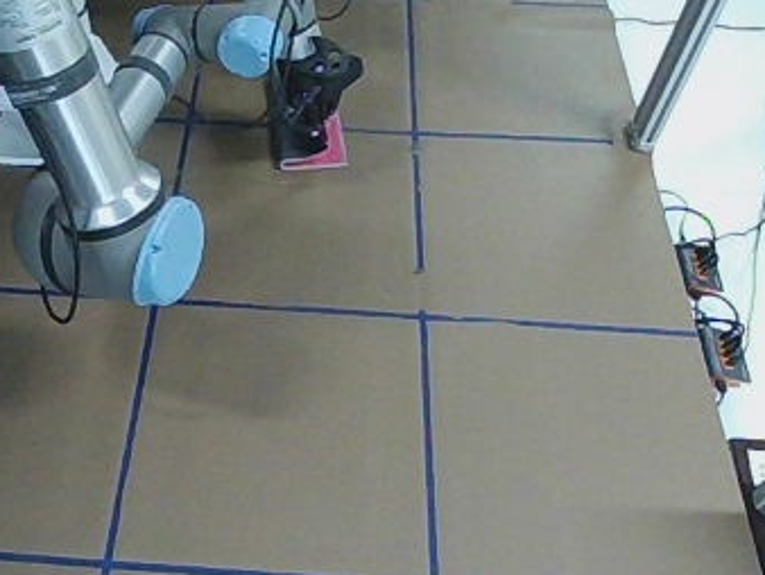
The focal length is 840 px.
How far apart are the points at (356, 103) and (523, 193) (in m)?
0.342
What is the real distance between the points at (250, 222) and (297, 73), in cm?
24.4
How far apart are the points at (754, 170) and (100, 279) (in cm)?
130.1
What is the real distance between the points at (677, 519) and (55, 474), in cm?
79.6
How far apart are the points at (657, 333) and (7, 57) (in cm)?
96.9
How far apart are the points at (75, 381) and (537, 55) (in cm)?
106.6
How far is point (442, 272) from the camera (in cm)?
128.3
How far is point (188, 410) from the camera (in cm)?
114.5
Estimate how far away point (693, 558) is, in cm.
102.8
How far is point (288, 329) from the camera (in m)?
1.224
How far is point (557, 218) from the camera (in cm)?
134.7
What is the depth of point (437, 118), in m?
1.483
